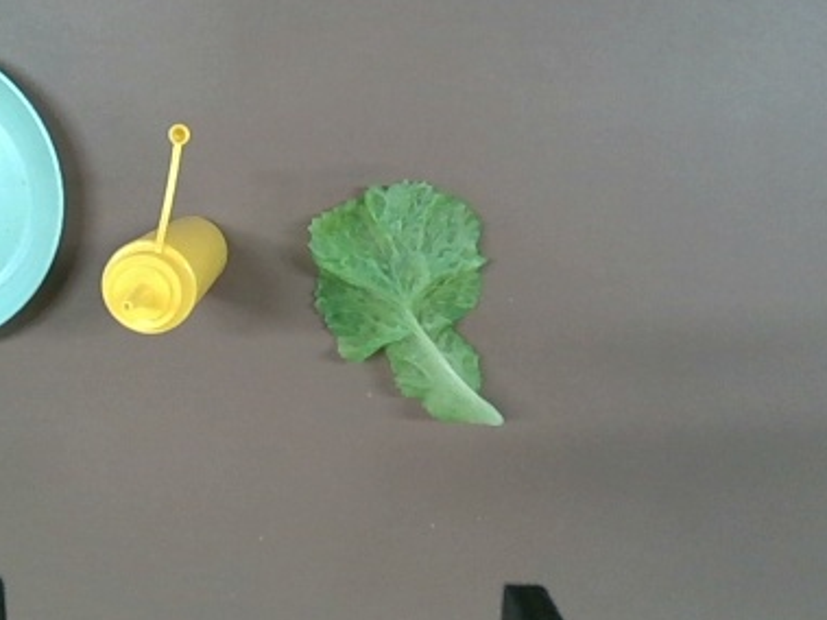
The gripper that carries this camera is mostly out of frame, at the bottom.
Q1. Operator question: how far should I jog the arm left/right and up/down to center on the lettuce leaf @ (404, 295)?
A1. 2.7 inches right, 0.6 inches up

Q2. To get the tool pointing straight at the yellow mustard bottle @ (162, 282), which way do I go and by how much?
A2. 2.4 inches left, 1.5 inches up

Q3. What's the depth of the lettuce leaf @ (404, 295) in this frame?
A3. ~21.3 inches

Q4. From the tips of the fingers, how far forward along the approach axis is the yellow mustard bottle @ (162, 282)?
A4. ~10.0 inches

